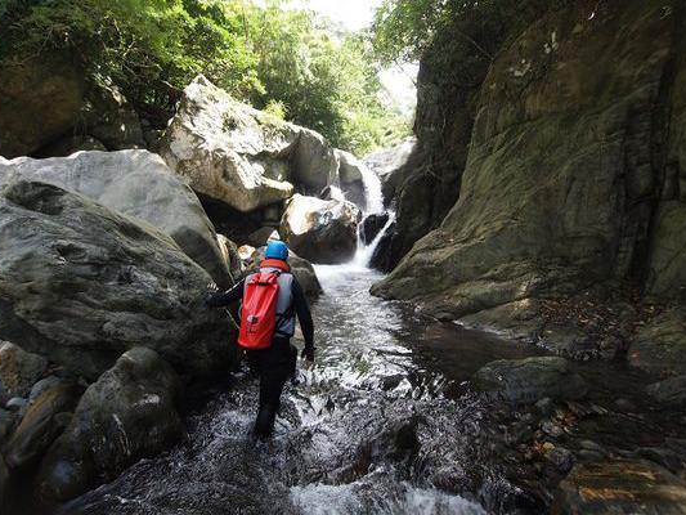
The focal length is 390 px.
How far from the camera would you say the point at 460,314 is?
913 cm

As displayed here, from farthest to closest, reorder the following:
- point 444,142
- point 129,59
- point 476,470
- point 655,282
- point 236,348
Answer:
point 444,142
point 129,59
point 655,282
point 236,348
point 476,470

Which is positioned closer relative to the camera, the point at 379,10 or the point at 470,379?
the point at 470,379

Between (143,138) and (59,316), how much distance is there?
11.8 meters

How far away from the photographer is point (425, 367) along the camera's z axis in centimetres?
650

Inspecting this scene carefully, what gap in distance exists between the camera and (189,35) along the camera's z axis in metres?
14.6

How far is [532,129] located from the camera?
10083 millimetres

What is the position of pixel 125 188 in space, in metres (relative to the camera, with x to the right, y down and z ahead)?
(-4.04, -1.28, 7.34)

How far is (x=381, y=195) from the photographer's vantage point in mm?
21997

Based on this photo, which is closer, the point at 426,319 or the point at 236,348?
the point at 236,348

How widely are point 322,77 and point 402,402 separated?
67.7ft

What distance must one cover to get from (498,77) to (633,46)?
3.79 meters

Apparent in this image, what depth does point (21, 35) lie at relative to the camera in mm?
10406

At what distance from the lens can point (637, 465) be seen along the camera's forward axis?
10.7ft

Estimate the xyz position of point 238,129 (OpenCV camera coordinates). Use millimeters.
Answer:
(-4151, -5108, 15706)

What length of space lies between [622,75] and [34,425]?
11.4m

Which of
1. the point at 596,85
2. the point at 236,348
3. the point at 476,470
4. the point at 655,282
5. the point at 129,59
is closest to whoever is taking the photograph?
the point at 476,470

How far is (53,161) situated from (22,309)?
523 centimetres

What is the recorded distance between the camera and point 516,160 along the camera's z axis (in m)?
10.2

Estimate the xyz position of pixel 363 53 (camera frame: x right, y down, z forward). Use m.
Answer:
(0.90, -8.93, 17.19)

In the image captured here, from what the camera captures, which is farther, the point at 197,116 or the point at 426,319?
the point at 197,116

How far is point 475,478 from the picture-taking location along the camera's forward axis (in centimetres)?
379

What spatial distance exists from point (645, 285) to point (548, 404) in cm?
453
